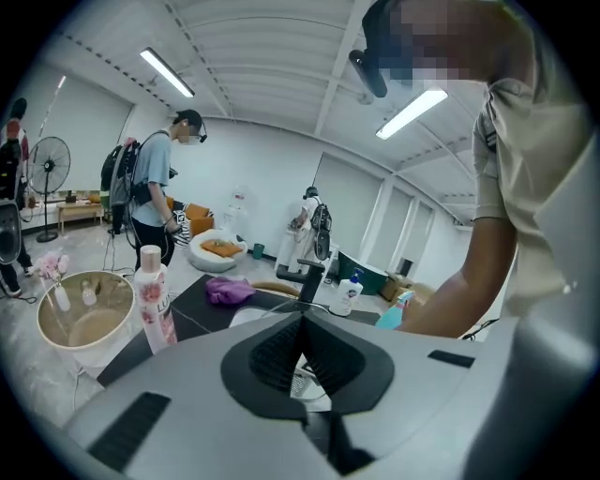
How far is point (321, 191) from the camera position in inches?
113.55

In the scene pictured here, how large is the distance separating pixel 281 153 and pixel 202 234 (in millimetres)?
2169

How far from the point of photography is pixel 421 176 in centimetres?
241.9

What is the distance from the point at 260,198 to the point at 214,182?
1069mm

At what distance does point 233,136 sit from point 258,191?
1364mm

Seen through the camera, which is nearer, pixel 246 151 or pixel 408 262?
pixel 246 151

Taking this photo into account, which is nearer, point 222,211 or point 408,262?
point 222,211

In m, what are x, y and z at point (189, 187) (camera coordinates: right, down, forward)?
(-2.389, -1.150, 2.555)

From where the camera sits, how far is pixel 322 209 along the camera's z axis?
2.108m

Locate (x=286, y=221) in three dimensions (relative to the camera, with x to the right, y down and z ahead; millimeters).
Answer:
(-248, -359, 2865)

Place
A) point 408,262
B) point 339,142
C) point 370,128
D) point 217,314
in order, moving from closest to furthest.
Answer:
point 217,314 → point 370,128 → point 339,142 → point 408,262

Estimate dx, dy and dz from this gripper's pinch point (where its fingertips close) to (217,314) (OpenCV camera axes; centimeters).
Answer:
(-25.3, 17.4, 25.1)

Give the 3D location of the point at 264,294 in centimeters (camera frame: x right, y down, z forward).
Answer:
(-13.4, 22.2, 53.1)

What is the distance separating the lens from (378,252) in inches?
123.56

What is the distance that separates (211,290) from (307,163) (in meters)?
2.906

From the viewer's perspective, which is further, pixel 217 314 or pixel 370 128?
pixel 370 128

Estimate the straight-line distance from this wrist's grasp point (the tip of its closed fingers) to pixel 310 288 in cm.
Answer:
43.7

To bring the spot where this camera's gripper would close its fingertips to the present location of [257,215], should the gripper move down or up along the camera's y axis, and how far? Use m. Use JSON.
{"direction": "up", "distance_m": 0.543}

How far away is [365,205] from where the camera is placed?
117.08 inches

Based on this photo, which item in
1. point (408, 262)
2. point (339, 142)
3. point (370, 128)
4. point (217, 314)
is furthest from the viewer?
point (408, 262)

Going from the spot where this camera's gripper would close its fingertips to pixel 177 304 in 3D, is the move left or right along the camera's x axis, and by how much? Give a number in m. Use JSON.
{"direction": "left", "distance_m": 0.370}

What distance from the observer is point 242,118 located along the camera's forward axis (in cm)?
222.9

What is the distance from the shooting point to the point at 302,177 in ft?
9.000

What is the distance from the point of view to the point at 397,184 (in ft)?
9.180

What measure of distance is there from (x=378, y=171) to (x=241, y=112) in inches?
125.78

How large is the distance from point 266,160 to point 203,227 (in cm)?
182.0

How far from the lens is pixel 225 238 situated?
7.282 feet
